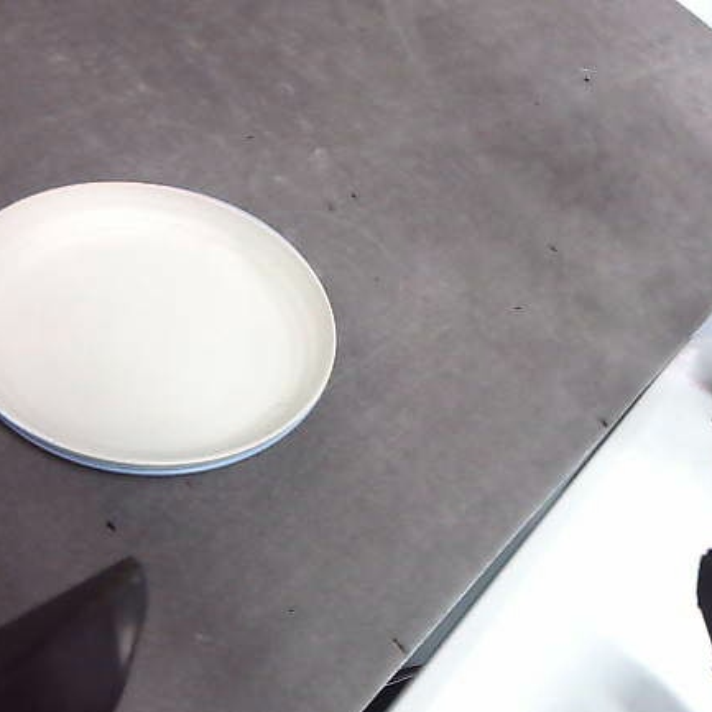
How far ahead of the fingertips, in the direction they point, is the white plate at (134, 323)? No need to be exact.
Around 32 cm forward.
Robot, how far are your fingertips from the blue plate at (148, 466)? No need to be exact.
Looks like 30 cm.
To center the gripper on the white plate at (134, 323), go left or right?
That's left.
